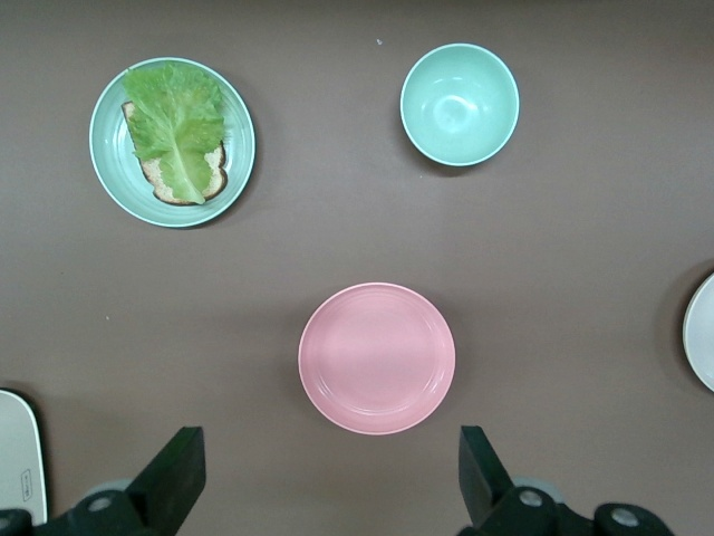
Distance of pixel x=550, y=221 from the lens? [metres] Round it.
about 0.55 m
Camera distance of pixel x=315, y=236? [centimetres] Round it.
about 55 cm
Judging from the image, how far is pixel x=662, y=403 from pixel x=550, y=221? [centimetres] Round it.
about 29 cm
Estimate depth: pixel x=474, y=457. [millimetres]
about 128 mm
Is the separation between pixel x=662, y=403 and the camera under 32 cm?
no
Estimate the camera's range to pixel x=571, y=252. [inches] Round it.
about 22 in
